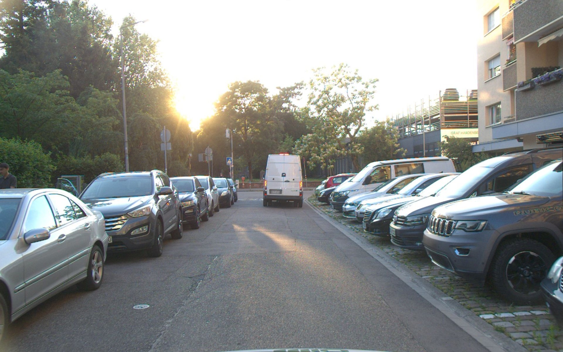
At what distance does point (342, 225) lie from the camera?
15.4 metres

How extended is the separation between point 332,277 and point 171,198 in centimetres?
495

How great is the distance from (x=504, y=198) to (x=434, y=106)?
168ft

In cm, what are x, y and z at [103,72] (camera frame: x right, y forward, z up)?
(-1362, 3527, 711)

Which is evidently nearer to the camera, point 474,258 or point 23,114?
point 474,258

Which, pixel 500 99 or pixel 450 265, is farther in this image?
pixel 500 99

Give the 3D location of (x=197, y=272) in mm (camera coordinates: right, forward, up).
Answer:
(-1408, 7557, -1518)

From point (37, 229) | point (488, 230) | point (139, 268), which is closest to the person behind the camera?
point (37, 229)

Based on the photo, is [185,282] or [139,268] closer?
[185,282]

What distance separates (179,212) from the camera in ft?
38.9

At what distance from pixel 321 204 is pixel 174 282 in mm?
19011

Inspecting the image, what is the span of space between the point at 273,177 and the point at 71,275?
17.8 metres

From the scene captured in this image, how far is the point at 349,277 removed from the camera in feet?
23.6

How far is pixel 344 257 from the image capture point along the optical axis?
905cm

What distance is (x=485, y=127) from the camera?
30637mm

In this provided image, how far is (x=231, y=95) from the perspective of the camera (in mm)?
69990

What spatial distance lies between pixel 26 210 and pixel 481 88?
30831mm

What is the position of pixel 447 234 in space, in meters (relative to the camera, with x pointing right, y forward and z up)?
(2.11, 6.17, -0.76)

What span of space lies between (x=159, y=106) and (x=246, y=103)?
20632 millimetres

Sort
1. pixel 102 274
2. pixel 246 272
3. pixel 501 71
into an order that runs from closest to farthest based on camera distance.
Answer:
1. pixel 102 274
2. pixel 246 272
3. pixel 501 71

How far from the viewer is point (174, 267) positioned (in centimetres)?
802

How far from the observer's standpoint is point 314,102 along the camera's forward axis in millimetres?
52073

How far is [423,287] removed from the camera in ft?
22.3
